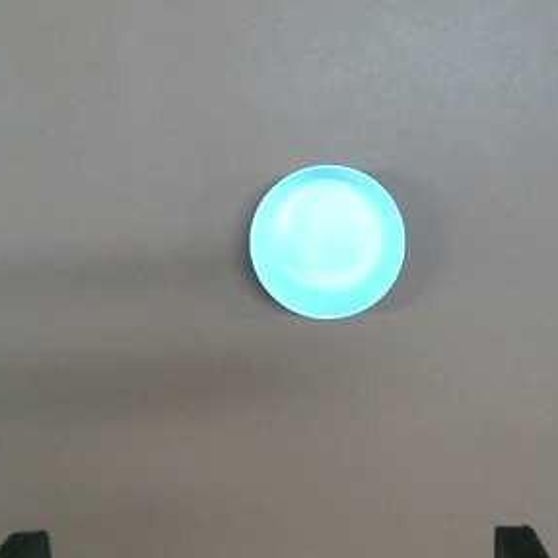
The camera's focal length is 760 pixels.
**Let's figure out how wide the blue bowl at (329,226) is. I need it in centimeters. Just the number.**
12.1

